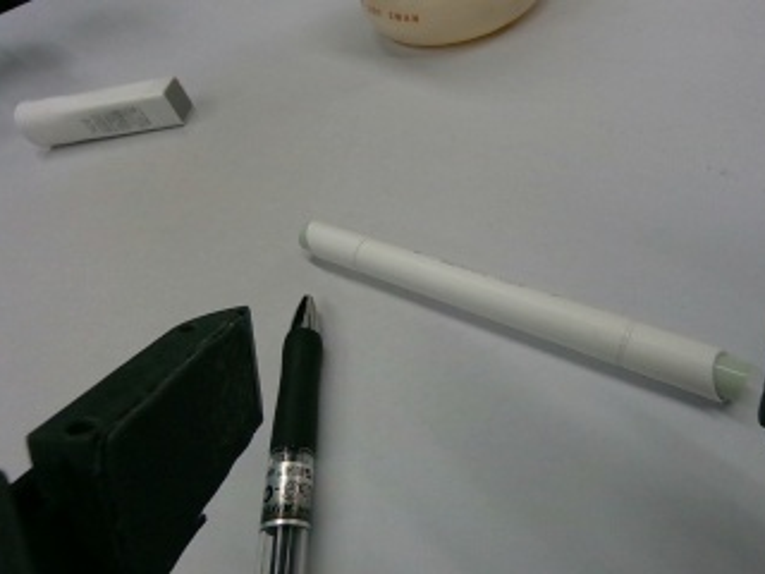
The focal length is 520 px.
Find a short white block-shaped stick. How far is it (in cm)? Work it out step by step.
Pixel: (103, 111)
Opposite edges: (18, 128), (190, 98)
Apparent size = sqrt((190 - 18)^2 + (128 - 98)^2) = 175 px
Real size: about 9.1 cm
Depth = focal length * real size / apparent size = 520 * 9.1 / 175 = 27.0 cm
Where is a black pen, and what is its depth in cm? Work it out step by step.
Pixel: (292, 422)
Opposite edges: (274, 434), (317, 437)
Apparent size = sqrt((317 - 274)^2 + (437 - 434)^2) = 43 px
Real size: about 1.1 cm
Depth = focal length * real size / apparent size = 520 * 1.1 / 43 = 13.3 cm
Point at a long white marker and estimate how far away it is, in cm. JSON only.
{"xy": [517, 309], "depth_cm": 14.8}
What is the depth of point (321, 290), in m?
0.180
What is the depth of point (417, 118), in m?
0.234
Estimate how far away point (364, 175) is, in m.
0.215
